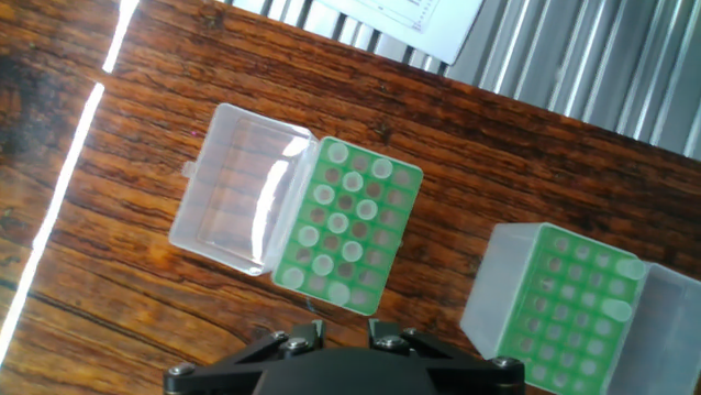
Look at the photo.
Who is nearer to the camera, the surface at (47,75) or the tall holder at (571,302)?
tall holder at (571,302)
